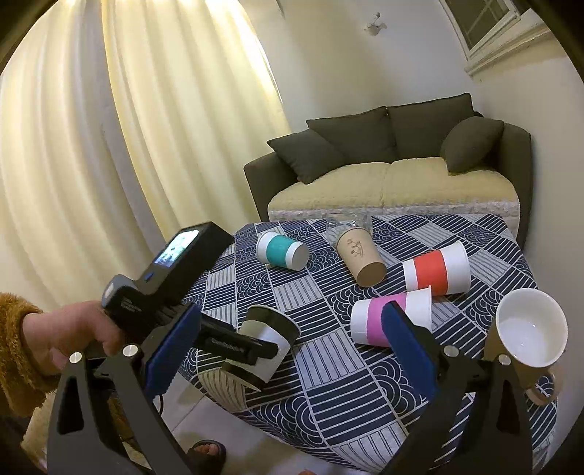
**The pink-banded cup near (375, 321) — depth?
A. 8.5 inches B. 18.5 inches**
A

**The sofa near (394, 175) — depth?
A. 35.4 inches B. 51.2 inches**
A

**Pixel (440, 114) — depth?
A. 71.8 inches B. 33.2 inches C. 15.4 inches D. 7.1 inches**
B

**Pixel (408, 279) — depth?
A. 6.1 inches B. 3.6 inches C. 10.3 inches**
C

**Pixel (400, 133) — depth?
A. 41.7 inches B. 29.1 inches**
A

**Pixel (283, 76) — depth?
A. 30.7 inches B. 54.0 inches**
B

